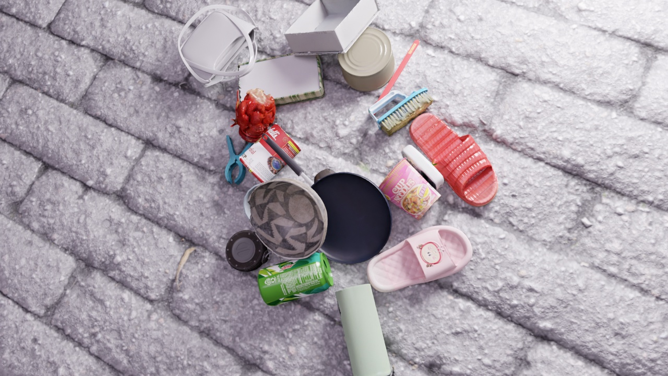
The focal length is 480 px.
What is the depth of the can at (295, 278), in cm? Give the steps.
Opposite edges: (259, 290), (330, 268)
Physical size across the view ~ 15.8 cm
Apparent size = sqrt((330 - 259)**2 + (290 - 268)**2) = 74 px
Depth = focal length * physical size / apparent size = 480 * 15.8 / 74 = 102.5 cm
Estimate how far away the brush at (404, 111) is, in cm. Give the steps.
Opposite edges: (376, 124), (427, 89)
Physical size across the view ~ 13.8 cm
Apparent size = sqrt((427 - 376)**2 + (124 - 89)**2) = 62 px
Depth = focal length * physical size / apparent size = 480 * 13.8 / 62 = 106.8 cm
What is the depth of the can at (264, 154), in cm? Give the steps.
Opposite edges: (249, 171), (288, 134)
Physical size across the view ~ 12.3 cm
Apparent size = sqrt((288 - 249)**2 + (171 - 134)**2) = 54 px
Depth = focal length * physical size / apparent size = 480 * 12.3 / 54 = 109.3 cm
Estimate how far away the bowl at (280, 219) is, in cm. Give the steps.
Opposite edges: (246, 215), (327, 215)
Physical size across the view ~ 16.9 cm
Apparent size = 327 - 246 = 81 px
Depth = focal length * physical size / apparent size = 480 * 16.9 / 81 = 100.1 cm
